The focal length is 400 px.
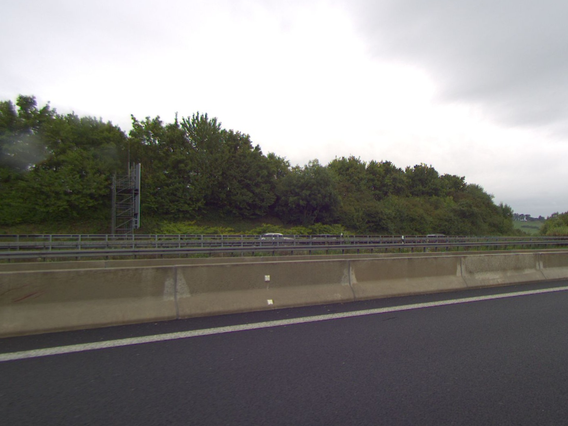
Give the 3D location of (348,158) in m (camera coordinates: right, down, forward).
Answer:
(10.48, -8.49, 64.69)

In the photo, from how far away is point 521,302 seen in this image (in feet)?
24.9

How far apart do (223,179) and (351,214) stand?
1841 cm

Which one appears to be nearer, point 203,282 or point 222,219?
point 203,282

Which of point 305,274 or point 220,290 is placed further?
point 305,274

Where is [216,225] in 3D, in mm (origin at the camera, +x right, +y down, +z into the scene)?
(-7304, 1324, 44448)

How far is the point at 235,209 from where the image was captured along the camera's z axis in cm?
4947

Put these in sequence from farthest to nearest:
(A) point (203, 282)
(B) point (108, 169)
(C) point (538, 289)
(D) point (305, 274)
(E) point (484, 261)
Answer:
(B) point (108, 169)
(E) point (484, 261)
(C) point (538, 289)
(D) point (305, 274)
(A) point (203, 282)

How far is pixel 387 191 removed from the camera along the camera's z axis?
2381 inches

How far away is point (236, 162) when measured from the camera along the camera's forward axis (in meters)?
48.2

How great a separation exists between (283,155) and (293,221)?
1459cm

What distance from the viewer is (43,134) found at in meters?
40.3

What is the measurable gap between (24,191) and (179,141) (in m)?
16.1

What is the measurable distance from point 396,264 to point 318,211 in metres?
42.8

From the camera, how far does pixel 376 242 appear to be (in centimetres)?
2861

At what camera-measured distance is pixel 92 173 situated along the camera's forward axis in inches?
1594

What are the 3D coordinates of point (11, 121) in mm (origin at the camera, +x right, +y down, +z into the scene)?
(-26559, -8582, 41000)

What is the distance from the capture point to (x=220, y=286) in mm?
6909

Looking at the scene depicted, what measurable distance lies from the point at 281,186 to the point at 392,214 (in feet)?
62.0

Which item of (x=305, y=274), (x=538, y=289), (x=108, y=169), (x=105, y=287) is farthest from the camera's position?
(x=108, y=169)

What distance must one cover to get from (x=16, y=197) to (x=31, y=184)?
2.36 meters

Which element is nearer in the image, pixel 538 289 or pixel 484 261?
pixel 538 289

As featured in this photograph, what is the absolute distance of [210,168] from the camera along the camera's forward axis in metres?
45.1
